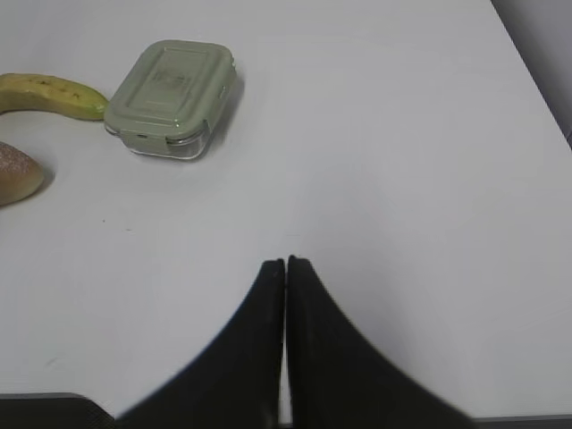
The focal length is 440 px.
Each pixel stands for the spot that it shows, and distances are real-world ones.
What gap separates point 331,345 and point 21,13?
745 millimetres

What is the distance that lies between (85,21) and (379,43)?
0.405 meters

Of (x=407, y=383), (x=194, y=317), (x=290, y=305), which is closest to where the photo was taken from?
(x=407, y=383)

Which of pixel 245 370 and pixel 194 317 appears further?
pixel 194 317

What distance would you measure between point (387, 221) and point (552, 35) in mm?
345

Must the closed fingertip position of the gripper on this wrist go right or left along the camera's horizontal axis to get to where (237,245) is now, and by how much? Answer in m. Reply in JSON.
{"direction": "left", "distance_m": 0.044}

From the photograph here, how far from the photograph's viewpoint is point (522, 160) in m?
0.431

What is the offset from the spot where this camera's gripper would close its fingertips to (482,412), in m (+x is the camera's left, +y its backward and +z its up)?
(-0.135, -0.184, -0.122)

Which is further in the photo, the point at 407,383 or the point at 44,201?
the point at 44,201

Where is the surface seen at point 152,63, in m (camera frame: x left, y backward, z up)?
(0.142, -0.461, 0.142)

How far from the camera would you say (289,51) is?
0.551 m

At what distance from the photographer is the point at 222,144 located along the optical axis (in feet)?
1.530

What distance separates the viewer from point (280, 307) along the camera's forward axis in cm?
9.3

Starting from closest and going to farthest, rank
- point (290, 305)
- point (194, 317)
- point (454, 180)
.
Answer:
point (290, 305), point (194, 317), point (454, 180)

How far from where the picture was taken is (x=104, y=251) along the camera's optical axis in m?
0.397

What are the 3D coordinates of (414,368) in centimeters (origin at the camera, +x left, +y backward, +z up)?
(-9.2, -32.4, -12.5)

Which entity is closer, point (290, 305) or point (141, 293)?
point (290, 305)

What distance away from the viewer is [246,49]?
1.834 feet

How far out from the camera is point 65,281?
382 mm

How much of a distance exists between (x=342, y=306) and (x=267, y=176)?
0.496ft

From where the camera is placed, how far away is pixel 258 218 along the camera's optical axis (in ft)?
1.341

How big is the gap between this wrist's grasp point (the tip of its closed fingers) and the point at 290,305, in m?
0.025

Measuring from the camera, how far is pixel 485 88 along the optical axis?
49.2 cm

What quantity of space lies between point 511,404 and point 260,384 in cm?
31.1

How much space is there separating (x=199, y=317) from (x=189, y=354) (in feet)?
0.095

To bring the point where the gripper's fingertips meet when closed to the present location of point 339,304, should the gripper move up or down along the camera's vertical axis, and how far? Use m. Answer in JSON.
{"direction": "down", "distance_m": 0.060}

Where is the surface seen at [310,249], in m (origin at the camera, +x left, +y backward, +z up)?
(-0.020, -0.386, -0.046)
